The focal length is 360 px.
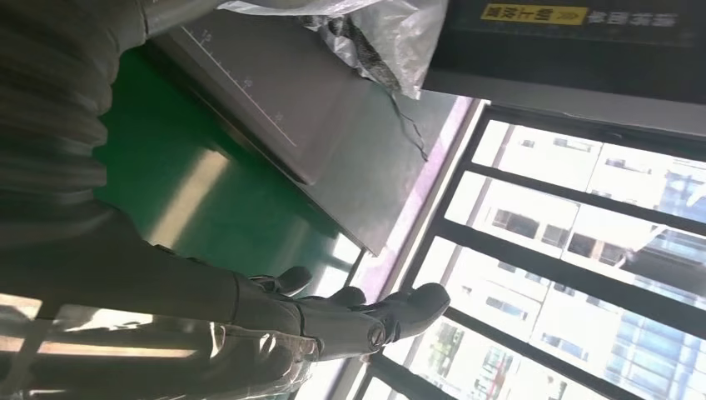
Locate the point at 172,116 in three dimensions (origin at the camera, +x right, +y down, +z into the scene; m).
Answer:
(-0.160, -0.079, 0.319)

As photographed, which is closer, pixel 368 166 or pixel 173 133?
pixel 173 133

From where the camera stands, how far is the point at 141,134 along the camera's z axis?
0.997ft

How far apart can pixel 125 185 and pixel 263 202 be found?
6.46 inches

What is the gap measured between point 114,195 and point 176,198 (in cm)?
5.6

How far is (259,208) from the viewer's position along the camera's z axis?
446 mm

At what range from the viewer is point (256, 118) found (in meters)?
0.324

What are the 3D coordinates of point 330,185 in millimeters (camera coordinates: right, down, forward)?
(-29, -27, 497)

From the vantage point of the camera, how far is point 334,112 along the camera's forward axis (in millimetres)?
405

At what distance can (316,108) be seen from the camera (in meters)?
0.381

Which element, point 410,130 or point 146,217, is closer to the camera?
point 146,217

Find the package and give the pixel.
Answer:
[391, 33]

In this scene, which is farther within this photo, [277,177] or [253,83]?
[277,177]

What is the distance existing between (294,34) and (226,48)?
0.237 feet

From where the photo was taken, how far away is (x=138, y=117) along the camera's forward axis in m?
0.296

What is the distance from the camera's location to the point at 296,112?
36.0 centimetres

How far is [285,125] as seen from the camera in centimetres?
35.6

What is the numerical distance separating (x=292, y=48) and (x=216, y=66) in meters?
0.080
